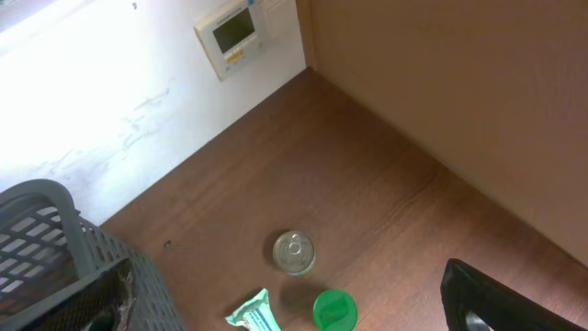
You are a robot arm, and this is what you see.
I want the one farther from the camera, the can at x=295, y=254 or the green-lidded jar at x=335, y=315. the can
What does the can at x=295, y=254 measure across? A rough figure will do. 8 cm
